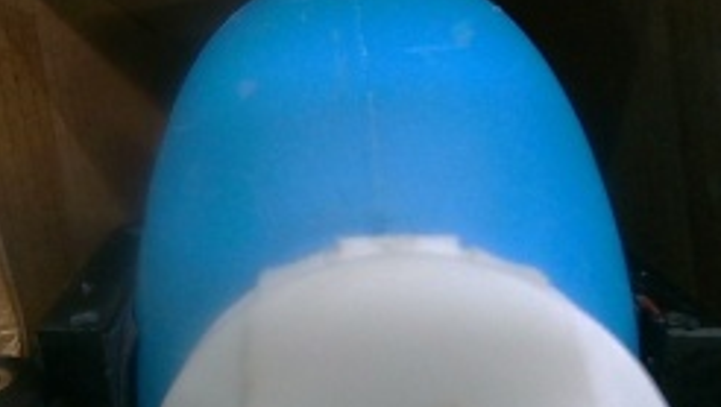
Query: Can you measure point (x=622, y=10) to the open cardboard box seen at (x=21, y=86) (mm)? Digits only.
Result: 92
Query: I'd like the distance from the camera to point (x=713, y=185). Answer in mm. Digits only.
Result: 91
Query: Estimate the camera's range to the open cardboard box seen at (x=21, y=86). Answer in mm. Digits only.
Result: 88
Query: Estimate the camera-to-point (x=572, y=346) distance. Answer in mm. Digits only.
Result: 60
